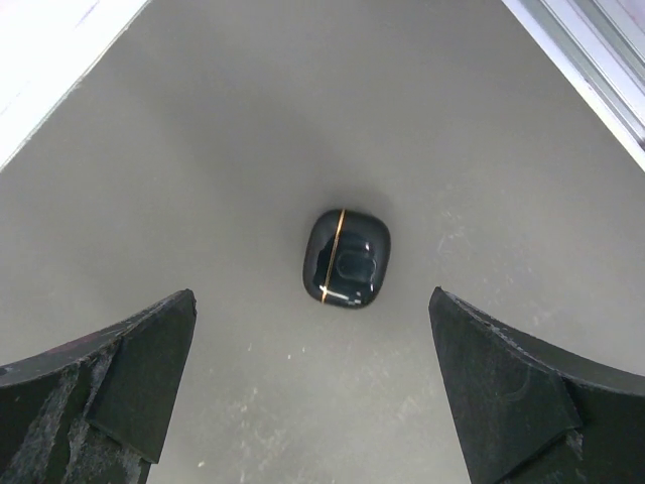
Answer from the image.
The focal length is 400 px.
[request] Who is nearer to the camera, the surface at (14, 432) or the surface at (54, 29)?
[reply] surface at (14, 432)
[request] If I'm looking through this camera, how far away is the surface at (407, 58) in millimeters? Leave out the unit.
[reply] 211
[request] Is it the surface at (176, 183) or the surface at (163, 420) that's closer to the camera?
[reply] surface at (163, 420)
[request] Determine the distance from the surface at (489, 433) to the surface at (14, 432). Use millimeters. Leave out the unit.
[reply] 99
[request] Which of the surface at (489, 433) or the surface at (311, 379) is the shorter distance from the camera?
[reply] surface at (489, 433)
[request] How long would a straight line from the surface at (163, 420) to the surface at (176, 183) be in millimeters? Leave out the unit.
[reply] 151
[request] Please determine how far apart the surface at (311, 379) and the surface at (407, 58) are. Use millimeters. Leave out the unit.
[reply] 192
